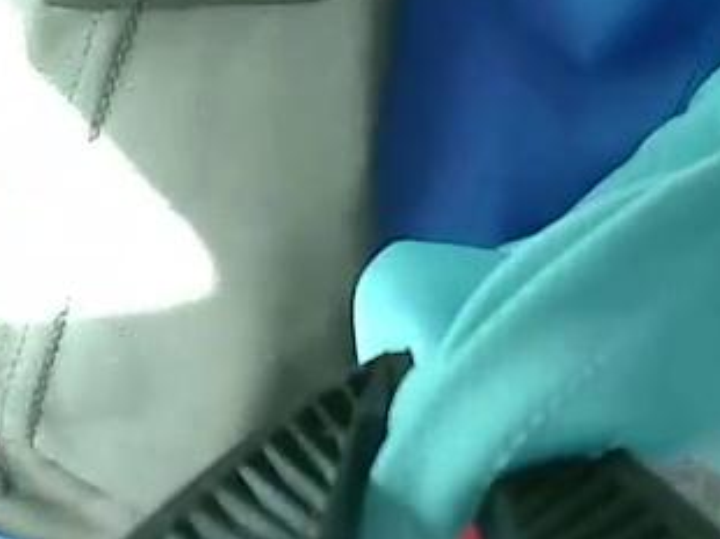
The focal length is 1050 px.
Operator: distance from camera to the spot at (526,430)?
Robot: 10.9 centimetres from the camera.
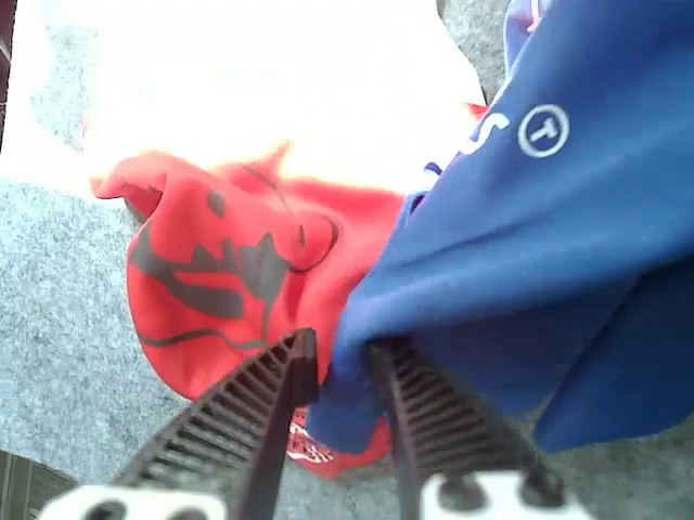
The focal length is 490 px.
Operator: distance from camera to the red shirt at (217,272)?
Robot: 18.9 centimetres from the camera.
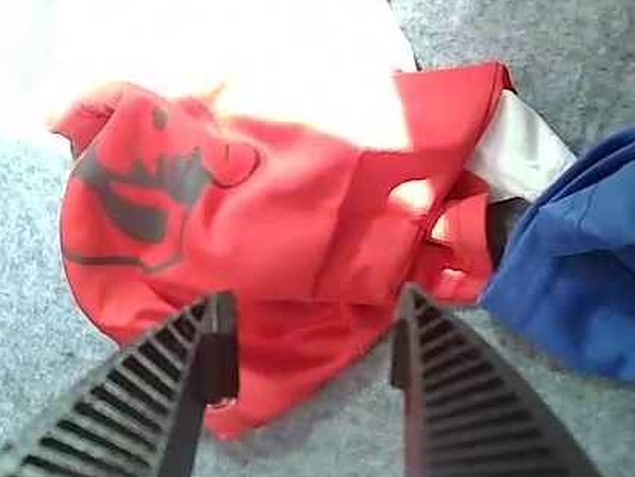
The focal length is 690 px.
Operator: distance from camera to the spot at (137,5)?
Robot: 39.5 centimetres from the camera.
